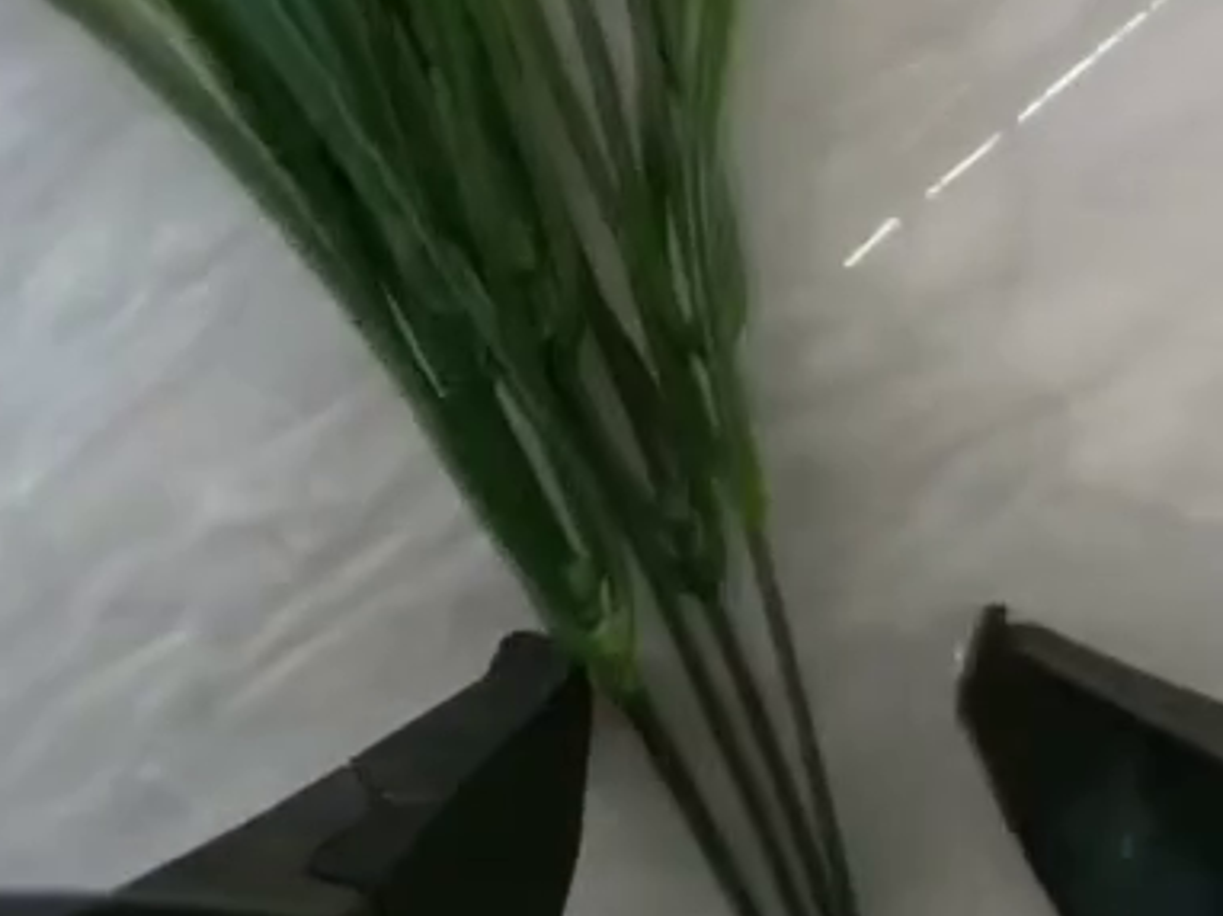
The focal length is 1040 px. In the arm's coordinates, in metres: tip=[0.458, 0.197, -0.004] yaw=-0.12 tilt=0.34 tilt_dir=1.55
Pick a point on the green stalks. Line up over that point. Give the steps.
Green stalks: pixel (529, 264)
Where the gripper would land: (825, 677)
Offset right in the picture ≈ -0.028 m
Offset up in the picture ≈ 0.041 m
Picture right, in the arm's axes = (cos(yaw), sin(yaw)) = (cos(-0.12), sin(-0.12)) = (0.993, -0.120)
Picture up, in the arm's axes = (-sin(yaw), cos(yaw)) = (0.120, 0.993)
Move = offset right * picture right + offset up * picture up = -0.028 * (0.993, -0.120) + 0.041 * (0.120, 0.993) = (-0.023, 0.044) m
Goal = tip + move = (0.458, 0.197) + (-0.023, 0.044) = (0.435, 0.241) m
Length of the move = sqrt((-0.023)^2 + 0.044^2) = 0.050 m
Already lined up (within 0.02 m)? 0.050 >= 0.02, so no
